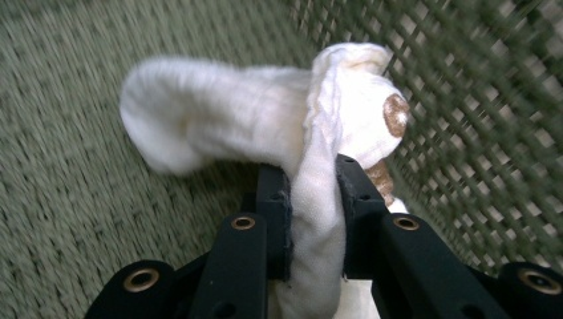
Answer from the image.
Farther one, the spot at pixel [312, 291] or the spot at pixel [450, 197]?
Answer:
The spot at pixel [450, 197].
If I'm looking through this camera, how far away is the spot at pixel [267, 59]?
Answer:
20.7 cm.
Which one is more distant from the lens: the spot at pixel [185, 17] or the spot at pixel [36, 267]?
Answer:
The spot at pixel [185, 17].
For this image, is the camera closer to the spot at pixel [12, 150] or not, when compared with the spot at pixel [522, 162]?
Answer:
Nope.
